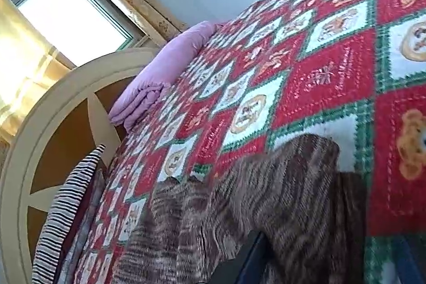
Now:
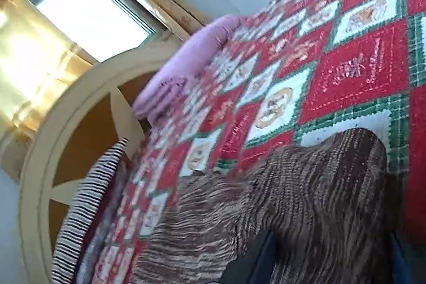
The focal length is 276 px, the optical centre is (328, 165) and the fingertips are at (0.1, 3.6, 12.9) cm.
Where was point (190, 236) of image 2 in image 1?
[167, 239]
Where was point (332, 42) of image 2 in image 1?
[305, 51]
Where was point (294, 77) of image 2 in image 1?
[268, 84]
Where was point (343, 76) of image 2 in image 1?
[314, 84]
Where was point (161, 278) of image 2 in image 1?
[142, 279]
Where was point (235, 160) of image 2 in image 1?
[211, 165]
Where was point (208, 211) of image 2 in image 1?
[181, 216]
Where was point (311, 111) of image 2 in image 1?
[283, 116]
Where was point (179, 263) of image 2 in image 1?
[159, 264]
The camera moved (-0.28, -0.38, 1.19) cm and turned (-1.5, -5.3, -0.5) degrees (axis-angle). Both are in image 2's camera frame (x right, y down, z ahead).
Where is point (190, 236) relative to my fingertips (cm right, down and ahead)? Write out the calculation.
In image 1: (167, 239)
Lens distortion: too large to triangulate
Depth by eye: about 16.8 cm
Right of the camera: about -9.5 cm
Down from the camera: about 4.9 cm
Offset = (right, down, depth) - fingertips = (-9.5, 4.9, 16.8) - (0.1, 3.6, 12.9) = (-9.6, 1.3, 3.9) cm
Between the fingers? no
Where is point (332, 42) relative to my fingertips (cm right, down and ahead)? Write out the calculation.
In image 1: (305, 51)
Lens distortion: too large to triangulate
Depth by eye: about 26.9 cm
Right of the camera: about 0.5 cm
Down from the camera: about -12.8 cm
Offset = (right, down, depth) - fingertips = (0.5, -12.8, 26.9) - (0.1, 3.6, 12.9) = (0.4, -16.4, 14.0) cm
Between the fingers? no
